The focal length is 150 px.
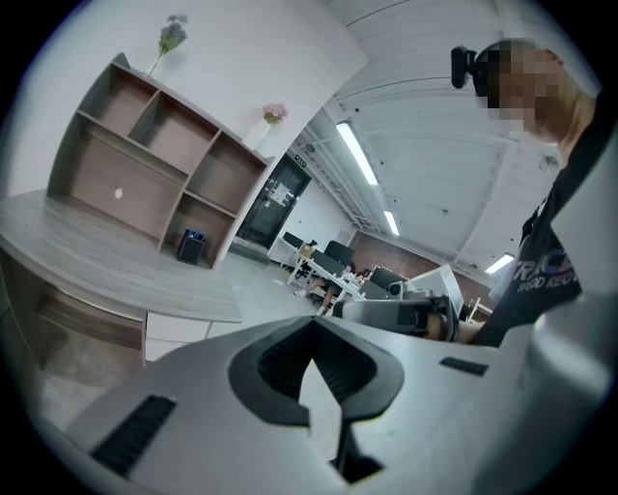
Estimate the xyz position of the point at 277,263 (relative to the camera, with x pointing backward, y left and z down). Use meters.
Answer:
(-3.260, 0.724, 0.353)

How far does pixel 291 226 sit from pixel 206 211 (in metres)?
2.729

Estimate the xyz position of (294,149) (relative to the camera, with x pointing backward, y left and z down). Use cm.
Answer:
(-219.3, 26.2, -167.2)

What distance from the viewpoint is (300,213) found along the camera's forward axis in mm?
3193

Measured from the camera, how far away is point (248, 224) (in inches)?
105.88

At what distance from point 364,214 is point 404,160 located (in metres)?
2.042

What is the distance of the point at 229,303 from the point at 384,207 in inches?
114.37

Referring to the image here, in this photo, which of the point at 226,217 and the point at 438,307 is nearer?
the point at 438,307

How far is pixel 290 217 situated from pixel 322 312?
2033 millimetres

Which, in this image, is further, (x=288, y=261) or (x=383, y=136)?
(x=288, y=261)

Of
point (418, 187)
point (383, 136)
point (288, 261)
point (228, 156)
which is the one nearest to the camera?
point (228, 156)

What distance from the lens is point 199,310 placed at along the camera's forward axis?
28.2cm

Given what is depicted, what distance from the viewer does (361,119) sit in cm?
124.3

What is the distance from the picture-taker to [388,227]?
3.442 meters

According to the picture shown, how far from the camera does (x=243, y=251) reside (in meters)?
2.515

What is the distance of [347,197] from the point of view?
10.717 feet

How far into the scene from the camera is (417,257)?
3.267 m

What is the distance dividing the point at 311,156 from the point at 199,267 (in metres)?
2.707

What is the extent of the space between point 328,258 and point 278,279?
0.993m

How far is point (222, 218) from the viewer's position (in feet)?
1.726

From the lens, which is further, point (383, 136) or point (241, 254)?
point (241, 254)

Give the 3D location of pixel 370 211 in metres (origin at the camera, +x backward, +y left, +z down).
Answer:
(-3.314, -1.466, -0.886)

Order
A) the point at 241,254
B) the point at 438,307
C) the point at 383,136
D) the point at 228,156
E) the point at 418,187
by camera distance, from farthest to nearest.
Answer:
the point at 241,254 → the point at 418,187 → the point at 383,136 → the point at 228,156 → the point at 438,307

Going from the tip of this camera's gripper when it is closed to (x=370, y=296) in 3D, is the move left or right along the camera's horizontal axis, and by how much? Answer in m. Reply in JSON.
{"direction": "right", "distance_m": 0.687}

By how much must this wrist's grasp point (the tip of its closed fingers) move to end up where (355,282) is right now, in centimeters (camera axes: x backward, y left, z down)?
(-168.5, -58.6, 39.4)

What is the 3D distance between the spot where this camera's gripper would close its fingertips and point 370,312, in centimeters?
3.9

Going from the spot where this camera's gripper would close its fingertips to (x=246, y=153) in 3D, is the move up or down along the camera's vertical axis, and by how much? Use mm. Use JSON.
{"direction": "up", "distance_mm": 384}
